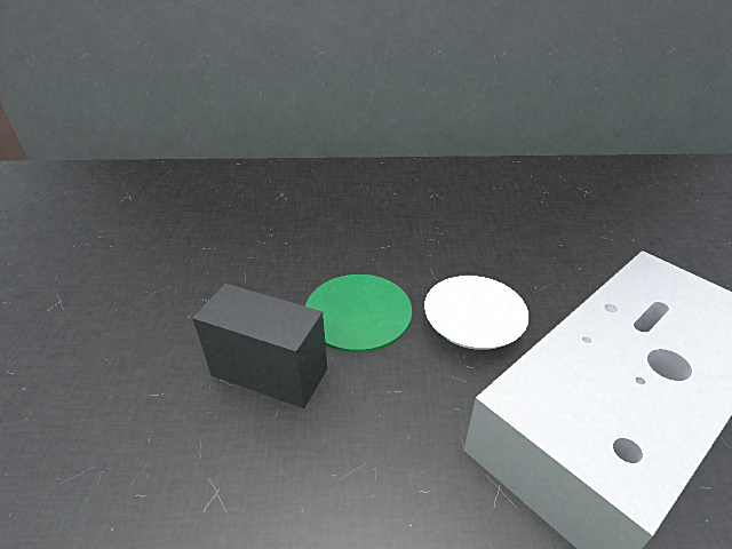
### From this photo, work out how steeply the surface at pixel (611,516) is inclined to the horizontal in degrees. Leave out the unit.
90

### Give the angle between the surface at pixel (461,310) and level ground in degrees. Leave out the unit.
2

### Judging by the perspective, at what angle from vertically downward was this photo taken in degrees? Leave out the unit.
50

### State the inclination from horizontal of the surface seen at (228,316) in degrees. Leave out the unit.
0

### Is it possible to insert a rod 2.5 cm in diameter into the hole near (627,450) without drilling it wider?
no

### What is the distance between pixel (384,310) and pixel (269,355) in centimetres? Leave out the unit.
12.8

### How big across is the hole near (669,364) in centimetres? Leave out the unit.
2.6

